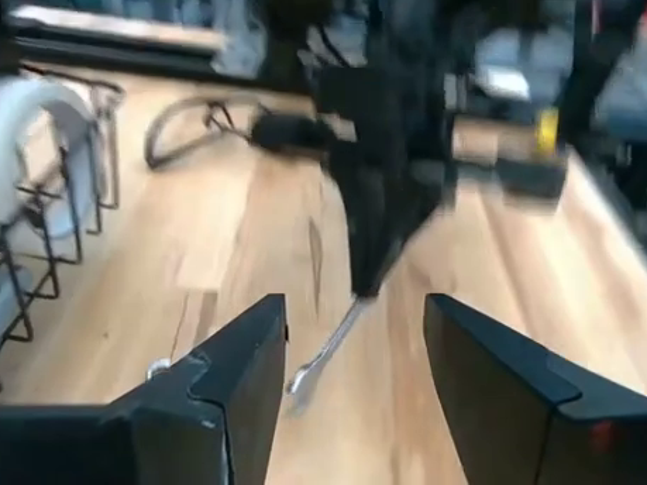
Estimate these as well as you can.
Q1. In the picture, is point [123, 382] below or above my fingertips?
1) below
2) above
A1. 1

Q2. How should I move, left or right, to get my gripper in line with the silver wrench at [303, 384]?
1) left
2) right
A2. 1

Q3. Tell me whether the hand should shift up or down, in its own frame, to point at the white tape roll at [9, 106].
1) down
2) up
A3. 2

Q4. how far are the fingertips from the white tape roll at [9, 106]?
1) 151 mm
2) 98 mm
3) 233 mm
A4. 3

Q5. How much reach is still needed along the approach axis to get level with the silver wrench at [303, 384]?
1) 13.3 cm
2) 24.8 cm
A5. 1

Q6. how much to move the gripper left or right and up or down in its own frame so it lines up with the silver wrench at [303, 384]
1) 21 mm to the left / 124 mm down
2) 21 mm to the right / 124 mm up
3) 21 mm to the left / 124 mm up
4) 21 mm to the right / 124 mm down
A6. 1

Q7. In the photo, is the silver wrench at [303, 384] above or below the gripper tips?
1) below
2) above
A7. 1

